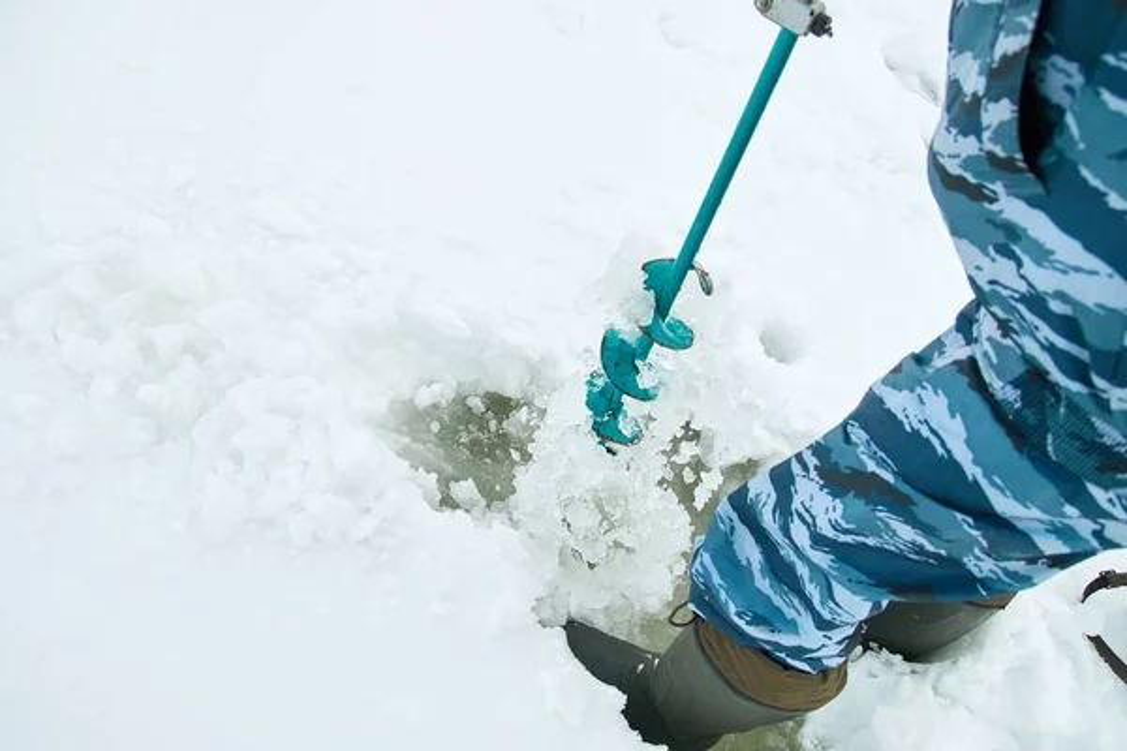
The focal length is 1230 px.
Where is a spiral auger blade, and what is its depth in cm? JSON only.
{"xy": [633, 359], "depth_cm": 153.1}
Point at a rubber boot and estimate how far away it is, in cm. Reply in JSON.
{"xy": [928, 626], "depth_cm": 160.2}
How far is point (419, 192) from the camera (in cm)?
189.6
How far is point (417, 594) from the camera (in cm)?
143.3
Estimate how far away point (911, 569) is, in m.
1.25
